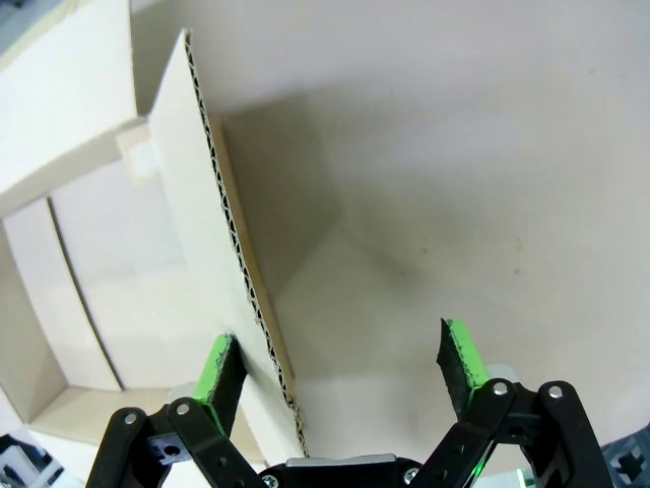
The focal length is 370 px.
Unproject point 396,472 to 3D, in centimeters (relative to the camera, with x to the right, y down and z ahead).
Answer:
(1.7, 5.1, 7.5)

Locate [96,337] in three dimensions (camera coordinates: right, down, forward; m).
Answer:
(-0.264, 0.098, 0.364)

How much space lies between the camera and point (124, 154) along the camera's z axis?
0.609 ft

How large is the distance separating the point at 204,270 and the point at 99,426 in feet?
1.061

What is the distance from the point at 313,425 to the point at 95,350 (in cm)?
26.6

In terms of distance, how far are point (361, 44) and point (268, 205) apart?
0.481ft

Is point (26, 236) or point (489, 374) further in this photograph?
point (26, 236)

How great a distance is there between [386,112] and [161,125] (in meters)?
0.175

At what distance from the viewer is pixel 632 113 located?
0.220m

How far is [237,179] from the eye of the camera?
0.957 feet

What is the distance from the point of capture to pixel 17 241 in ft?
1.137

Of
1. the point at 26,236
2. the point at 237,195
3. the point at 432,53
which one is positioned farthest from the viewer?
the point at 26,236

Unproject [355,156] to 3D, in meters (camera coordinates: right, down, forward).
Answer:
(0.023, -0.073, 0.272)

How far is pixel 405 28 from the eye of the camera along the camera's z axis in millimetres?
237

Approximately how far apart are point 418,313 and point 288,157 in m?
0.167

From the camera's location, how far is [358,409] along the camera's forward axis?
0.343m

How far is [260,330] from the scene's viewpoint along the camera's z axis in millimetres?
121

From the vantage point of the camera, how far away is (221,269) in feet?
0.416

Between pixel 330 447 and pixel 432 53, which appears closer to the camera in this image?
pixel 432 53

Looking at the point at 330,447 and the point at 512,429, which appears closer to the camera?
the point at 512,429

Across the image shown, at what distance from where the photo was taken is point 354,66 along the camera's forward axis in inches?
9.93

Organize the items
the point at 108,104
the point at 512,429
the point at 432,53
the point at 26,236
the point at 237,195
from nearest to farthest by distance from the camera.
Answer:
1. the point at 512,429
2. the point at 108,104
3. the point at 432,53
4. the point at 237,195
5. the point at 26,236

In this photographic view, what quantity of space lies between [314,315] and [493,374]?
220mm
